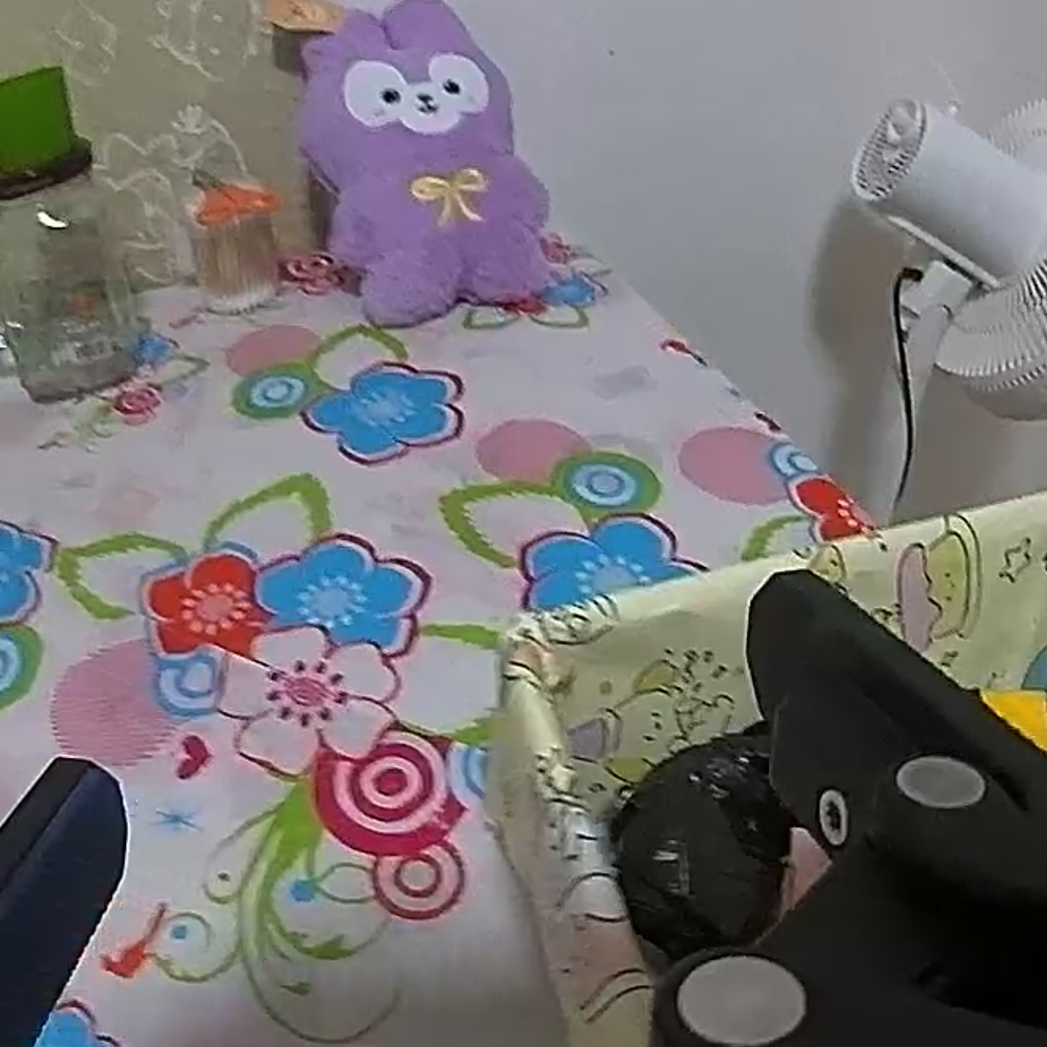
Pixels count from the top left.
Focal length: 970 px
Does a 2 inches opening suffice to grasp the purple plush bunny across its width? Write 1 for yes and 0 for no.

0

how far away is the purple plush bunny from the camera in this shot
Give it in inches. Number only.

21.5

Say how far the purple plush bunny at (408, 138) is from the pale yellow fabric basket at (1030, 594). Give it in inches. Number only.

16.8

